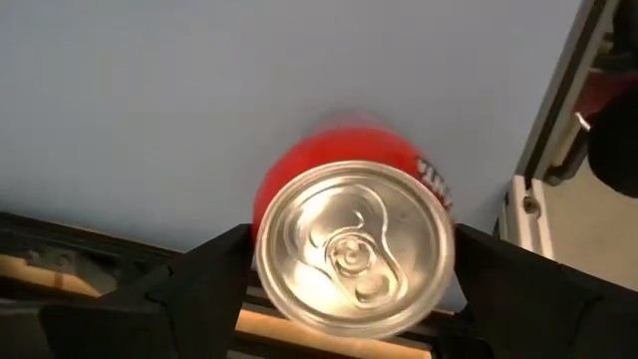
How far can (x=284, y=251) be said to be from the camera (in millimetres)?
85

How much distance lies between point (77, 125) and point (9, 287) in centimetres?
14.7

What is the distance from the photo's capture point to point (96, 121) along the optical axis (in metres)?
0.226

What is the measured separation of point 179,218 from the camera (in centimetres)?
25.0

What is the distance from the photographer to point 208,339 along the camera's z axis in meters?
0.075

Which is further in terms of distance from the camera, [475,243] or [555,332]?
[475,243]

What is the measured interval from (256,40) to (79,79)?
4.89 inches

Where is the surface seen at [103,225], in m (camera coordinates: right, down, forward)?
(-0.171, 0.033, 0.249)

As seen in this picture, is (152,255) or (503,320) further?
(152,255)

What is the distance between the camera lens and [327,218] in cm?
8.3

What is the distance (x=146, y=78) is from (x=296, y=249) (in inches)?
7.78

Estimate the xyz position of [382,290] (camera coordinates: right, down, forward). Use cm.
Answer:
(1.6, 2.8, 8.4)

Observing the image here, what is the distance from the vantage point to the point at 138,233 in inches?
9.91

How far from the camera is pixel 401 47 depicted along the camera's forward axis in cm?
22.1

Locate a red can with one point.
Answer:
(355, 248)

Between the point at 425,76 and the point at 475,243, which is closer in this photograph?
the point at 475,243

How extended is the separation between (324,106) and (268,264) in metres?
0.165

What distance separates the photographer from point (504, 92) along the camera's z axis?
23.2 centimetres
